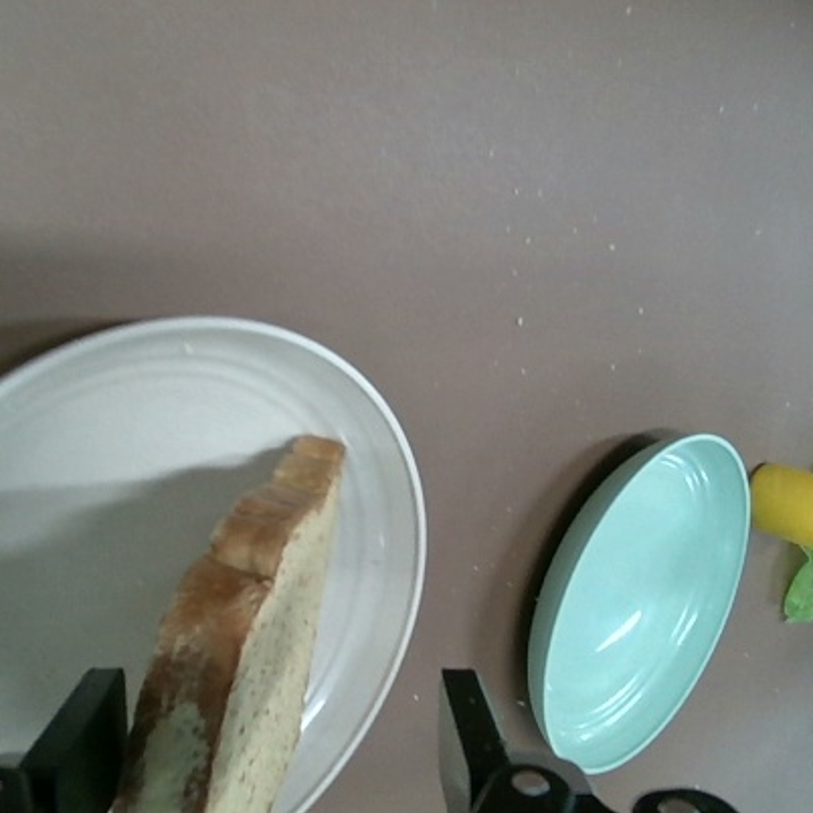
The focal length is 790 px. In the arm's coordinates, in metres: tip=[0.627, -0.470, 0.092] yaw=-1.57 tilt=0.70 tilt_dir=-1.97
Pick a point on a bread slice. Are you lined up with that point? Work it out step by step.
Bread slice: at (219, 702)
Where the gripper would land if lowered vertically: (256, 679)
Error right in the image: about -0.018 m
Error up in the image: about 0.014 m (measured in the arm's xy plane; from this camera angle, the point appears below the landing spot)
Image right, in the arm's axes = (cos(yaw), sin(yaw)) = (cos(-1.57), sin(-1.57)) = (0.001, -1.000)
Image up, in the arm's axes = (-sin(yaw), cos(yaw)) = (1.000, 0.001)
Move = error right * image right + error up * image up = -0.018 * (0.001, -1.000) + 0.014 * (1.000, 0.001) = (0.014, 0.018) m
New position = tip + move = (0.627, -0.470) + (0.014, 0.018) = (0.641, -0.452) m
Length of the move = sqrt(0.014^2 + 0.018^2) = 0.023 m
Lined up (within 0.02 m)? 0.023 >= 0.02, so no
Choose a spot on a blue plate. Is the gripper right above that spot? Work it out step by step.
Blue plate: at (642, 581)
Where the gripper would land if lowered vertically: (256, 679)
Error right in the image: about 0.330 m
Error up in the image: about -0.151 m (measured in the arm's xy plane; from this camera angle, the point appears above the landing spot)
Image right, in the arm's axes = (cos(yaw), sin(yaw)) = (cos(-1.57), sin(-1.57)) = (0.001, -1.000)
Image up, in the arm's axes = (-sin(yaw), cos(yaw)) = (1.000, 0.001)
Move = error right * image right + error up * image up = 0.330 * (0.001, -1.000) + (-0.151) * (1.000, 0.001) = (-0.151, -0.330) m
New position = tip + move = (0.627, -0.470) + (-0.151, -0.330) = (0.476, -0.800) m
Length of the move = sqrt((-0.151)^2 + (-0.330)^2) = 0.363 m
Lined up (within 0.02 m)? 0.363 >= 0.02, so no
